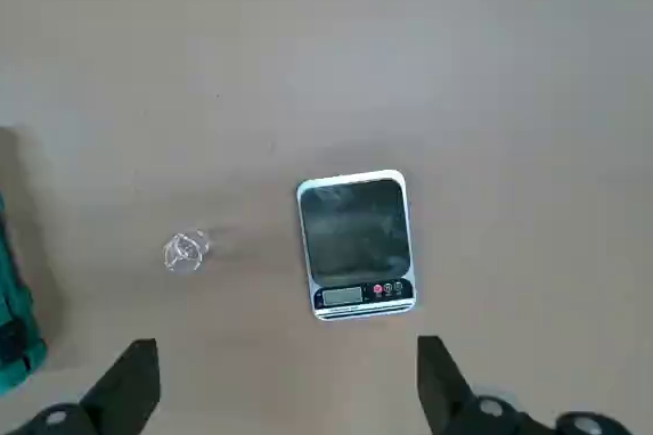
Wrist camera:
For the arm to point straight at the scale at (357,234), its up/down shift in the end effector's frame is 0.062 m down.
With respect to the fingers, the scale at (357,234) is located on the right.
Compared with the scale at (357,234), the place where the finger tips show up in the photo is lower.
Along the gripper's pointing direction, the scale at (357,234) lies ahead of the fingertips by 0.436 m.
